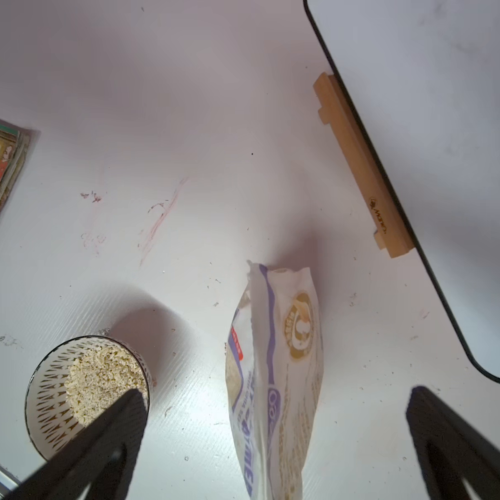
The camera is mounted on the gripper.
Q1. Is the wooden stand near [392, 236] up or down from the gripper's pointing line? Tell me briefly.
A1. Move the gripper down.

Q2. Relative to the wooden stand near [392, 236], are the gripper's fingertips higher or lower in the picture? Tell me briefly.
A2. The gripper's fingertips are lower in the picture.

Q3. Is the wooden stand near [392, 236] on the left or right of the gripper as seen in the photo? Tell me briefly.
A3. Right!

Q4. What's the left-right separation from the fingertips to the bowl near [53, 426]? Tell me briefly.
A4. Looks like 21.2 cm to the left.

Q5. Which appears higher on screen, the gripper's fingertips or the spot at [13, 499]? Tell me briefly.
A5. The gripper's fingertips are higher in the shot.

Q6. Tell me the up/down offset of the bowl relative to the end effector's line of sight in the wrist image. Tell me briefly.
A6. Moving 17.7 cm down aligns it.

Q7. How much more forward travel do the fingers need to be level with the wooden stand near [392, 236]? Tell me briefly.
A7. Roughly 18.7 cm.

